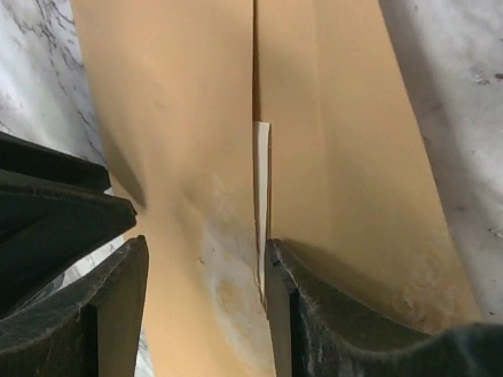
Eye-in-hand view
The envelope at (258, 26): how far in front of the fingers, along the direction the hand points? 3.6 cm more.
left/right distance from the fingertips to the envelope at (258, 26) Probably 1.6 cm to the right.
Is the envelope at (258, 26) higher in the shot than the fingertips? Yes.
